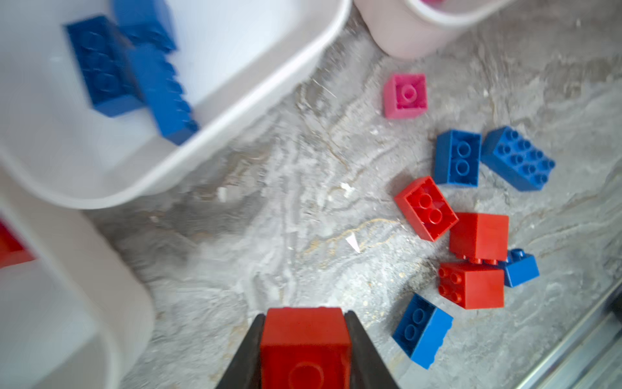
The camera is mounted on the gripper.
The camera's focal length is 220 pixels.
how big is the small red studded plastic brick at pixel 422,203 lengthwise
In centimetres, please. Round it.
5 cm
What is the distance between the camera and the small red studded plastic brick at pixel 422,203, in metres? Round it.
0.21 m
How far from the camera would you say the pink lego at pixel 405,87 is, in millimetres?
199 mm
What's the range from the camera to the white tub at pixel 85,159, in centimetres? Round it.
17 cm
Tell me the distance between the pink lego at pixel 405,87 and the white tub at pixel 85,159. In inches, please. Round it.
11 in
